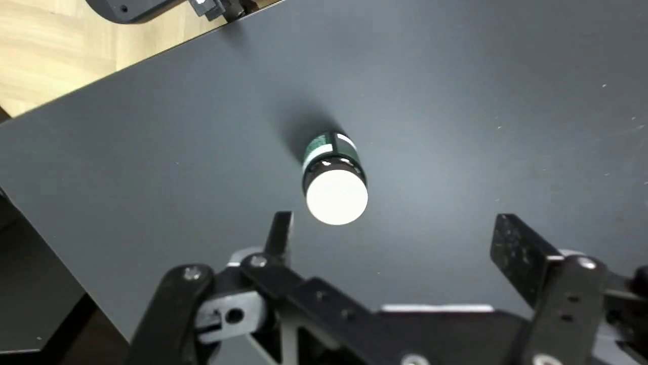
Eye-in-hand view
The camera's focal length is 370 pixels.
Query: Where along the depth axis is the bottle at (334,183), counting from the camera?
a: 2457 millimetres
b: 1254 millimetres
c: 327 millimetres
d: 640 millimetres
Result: c
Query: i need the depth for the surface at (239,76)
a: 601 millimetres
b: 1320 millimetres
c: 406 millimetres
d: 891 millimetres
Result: c
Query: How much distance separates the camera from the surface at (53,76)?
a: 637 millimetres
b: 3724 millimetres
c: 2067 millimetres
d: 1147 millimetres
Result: d
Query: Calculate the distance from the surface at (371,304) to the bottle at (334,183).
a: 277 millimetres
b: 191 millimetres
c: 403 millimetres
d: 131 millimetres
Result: a
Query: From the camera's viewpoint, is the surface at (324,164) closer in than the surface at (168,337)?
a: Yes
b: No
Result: b
